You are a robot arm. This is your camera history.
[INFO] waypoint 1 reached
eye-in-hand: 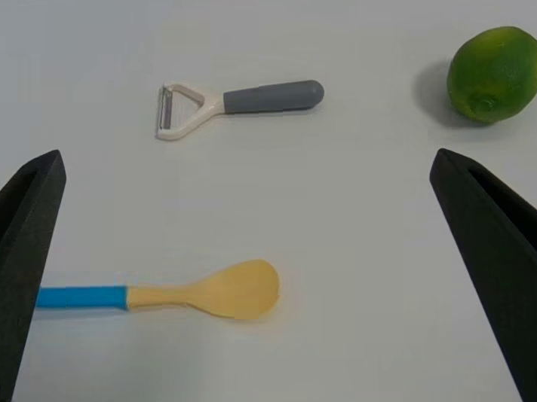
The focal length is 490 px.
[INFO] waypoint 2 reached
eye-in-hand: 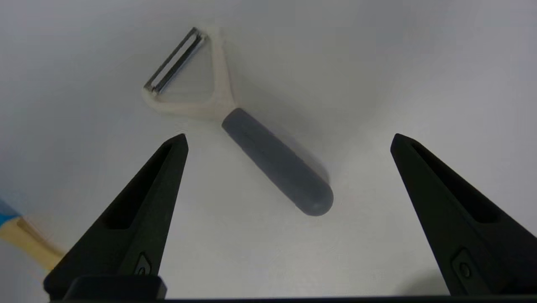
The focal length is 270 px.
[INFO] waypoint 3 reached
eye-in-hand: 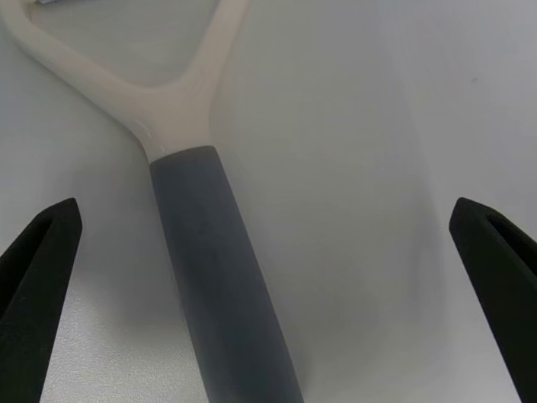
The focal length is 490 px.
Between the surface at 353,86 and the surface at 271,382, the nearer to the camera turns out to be the surface at 271,382.
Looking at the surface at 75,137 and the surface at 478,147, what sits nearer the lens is the surface at 75,137.
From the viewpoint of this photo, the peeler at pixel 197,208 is 11.8 centimetres away.
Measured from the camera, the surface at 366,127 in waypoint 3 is 14.4 centimetres away.
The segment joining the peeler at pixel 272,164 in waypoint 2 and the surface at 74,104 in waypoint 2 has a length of 14.9 centimetres.
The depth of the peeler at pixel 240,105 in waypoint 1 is 41.1 centimetres.
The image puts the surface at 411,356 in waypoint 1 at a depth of 31.1 centimetres.
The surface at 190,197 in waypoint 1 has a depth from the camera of 37.6 centimetres.
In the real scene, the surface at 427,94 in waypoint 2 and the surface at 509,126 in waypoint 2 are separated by 5.6 centimetres, point to point.
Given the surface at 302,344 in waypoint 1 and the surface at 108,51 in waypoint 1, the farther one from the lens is the surface at 108,51 in waypoint 1.
